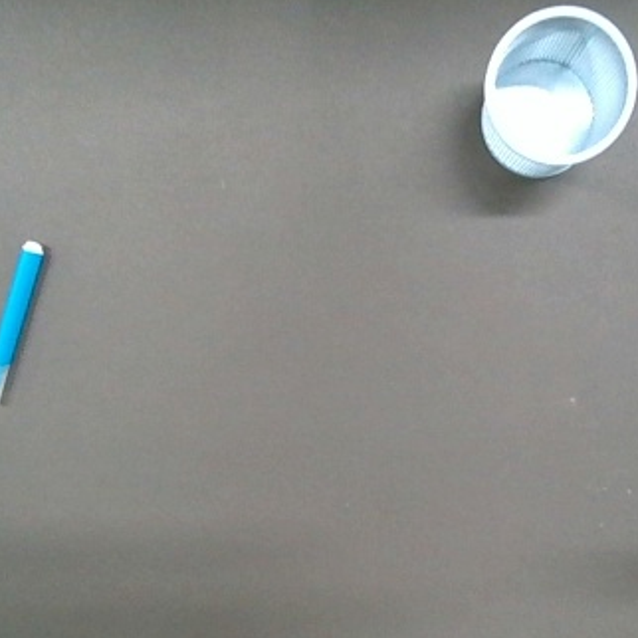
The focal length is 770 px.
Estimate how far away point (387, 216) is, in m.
0.571
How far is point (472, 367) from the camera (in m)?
0.589
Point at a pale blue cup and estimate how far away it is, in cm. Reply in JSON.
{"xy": [559, 82], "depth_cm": 51.9}
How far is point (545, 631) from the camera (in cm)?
62.6
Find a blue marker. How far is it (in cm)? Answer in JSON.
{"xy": [32, 254], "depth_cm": 57.6}
